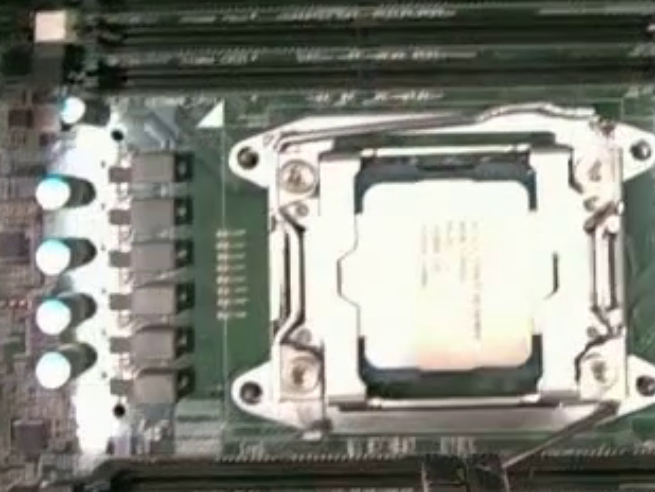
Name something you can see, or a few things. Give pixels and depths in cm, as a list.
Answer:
- cpu cover (291, 274): 20.0 cm

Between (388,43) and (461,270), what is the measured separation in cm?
5.7

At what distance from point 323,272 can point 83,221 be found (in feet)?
0.20

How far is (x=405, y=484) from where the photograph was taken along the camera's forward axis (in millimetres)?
203

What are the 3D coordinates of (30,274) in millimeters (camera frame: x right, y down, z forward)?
(-71, 6, 212)

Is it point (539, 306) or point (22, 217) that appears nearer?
point (539, 306)

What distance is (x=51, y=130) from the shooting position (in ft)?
0.68

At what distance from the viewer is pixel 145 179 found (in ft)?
0.66

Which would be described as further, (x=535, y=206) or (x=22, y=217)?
(x=22, y=217)

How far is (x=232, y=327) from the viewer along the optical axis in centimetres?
20.8

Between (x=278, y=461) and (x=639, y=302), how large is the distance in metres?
0.09

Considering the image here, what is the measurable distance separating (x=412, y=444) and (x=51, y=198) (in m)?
0.10

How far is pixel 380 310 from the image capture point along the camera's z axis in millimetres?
196

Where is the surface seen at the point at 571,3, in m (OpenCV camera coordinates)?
(0.058, -0.058, 0.191)

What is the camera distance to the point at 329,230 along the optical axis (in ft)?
0.65

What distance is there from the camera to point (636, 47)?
190mm

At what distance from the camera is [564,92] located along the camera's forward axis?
0.19 meters
